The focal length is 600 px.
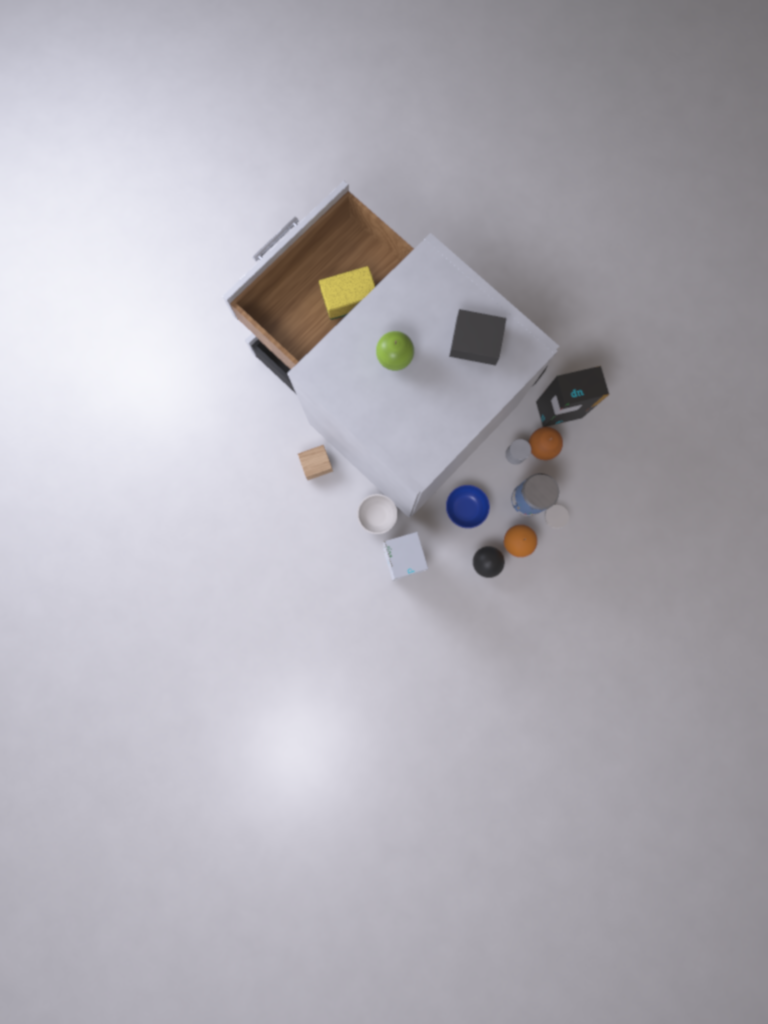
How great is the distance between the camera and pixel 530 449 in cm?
125.7

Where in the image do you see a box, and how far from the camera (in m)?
(404, 556), 1.073 m

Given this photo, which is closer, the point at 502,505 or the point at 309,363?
the point at 309,363

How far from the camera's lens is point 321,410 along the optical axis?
104.5 centimetres

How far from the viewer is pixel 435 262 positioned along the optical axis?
3.399ft

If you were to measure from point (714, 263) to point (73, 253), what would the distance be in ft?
4.809

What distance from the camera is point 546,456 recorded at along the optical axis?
1.255 m

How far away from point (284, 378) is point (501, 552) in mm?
580

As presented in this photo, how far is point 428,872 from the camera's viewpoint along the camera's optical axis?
3.905 feet

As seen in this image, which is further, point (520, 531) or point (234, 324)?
point (234, 324)

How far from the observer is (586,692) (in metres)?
1.238

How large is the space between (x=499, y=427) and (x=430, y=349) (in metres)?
0.357

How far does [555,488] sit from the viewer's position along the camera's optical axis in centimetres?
118.3

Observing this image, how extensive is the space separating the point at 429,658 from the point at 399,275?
749 mm

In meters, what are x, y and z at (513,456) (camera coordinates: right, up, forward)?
(0.272, 0.117, 1.255)

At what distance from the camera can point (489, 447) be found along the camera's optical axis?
1.307 m

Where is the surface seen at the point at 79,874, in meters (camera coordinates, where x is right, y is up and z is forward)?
(-0.606, -0.721, 1.187)
